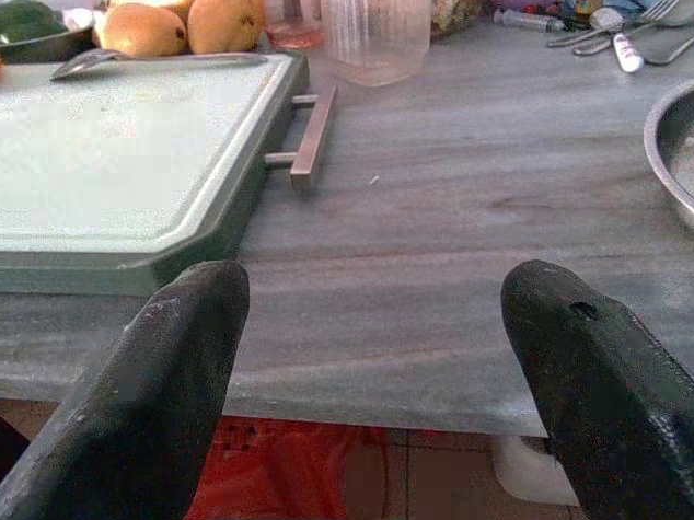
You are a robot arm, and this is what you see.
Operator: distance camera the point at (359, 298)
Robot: 17.8 cm
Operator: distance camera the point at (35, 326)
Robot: 18.2 cm
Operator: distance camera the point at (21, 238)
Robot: 19.2 cm
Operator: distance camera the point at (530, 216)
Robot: 21.0 cm
